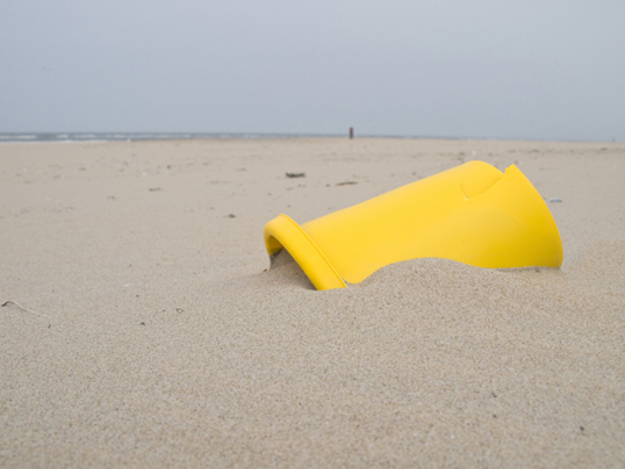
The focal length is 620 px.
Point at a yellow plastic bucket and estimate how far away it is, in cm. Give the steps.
Pixel: (427, 227)
Edges: (266, 246), (549, 214)
Size in pixels = sqrt((549 - 266)^2 + (246 - 214)^2) = 285 px
Real size ≈ 32.0 cm
Distance = focal length * real size / size in pixels = 620 * 32.0 / 285 = 69.6 cm
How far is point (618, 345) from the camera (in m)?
0.564
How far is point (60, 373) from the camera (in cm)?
57.2
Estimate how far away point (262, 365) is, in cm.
55.7
